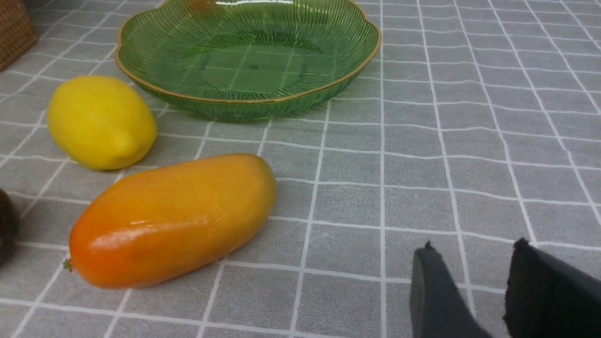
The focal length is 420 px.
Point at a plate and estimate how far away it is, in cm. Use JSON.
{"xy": [242, 60], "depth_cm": 44.3}
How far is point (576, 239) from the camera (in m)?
0.277
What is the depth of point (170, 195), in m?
0.222
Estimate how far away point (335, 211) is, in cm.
29.1
